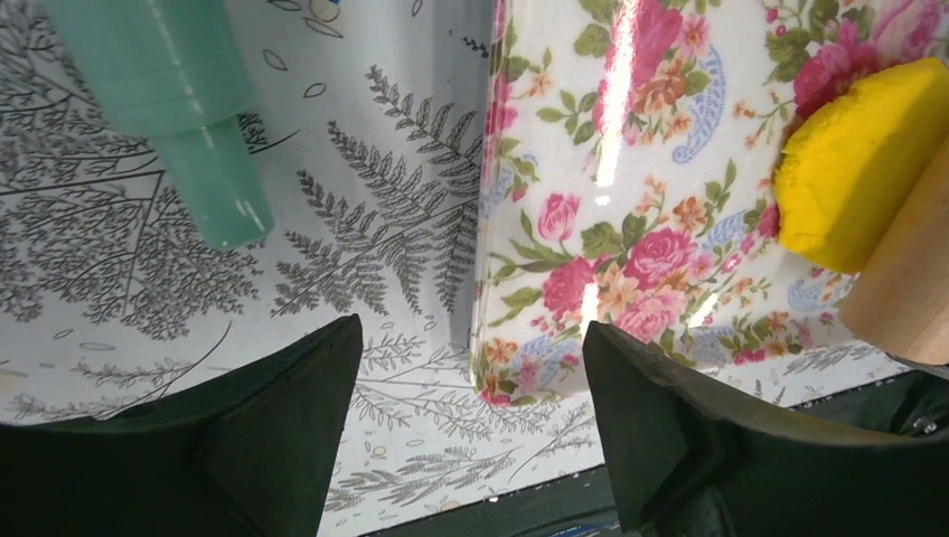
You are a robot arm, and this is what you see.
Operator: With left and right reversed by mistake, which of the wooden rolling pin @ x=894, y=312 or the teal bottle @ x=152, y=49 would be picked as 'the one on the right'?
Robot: The teal bottle
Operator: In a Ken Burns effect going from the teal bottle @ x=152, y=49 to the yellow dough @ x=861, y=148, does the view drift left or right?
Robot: Right
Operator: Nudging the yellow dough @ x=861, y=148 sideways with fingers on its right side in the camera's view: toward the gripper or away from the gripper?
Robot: Toward the gripper
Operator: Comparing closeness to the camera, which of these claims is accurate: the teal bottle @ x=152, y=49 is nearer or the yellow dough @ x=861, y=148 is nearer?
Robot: The teal bottle is nearer
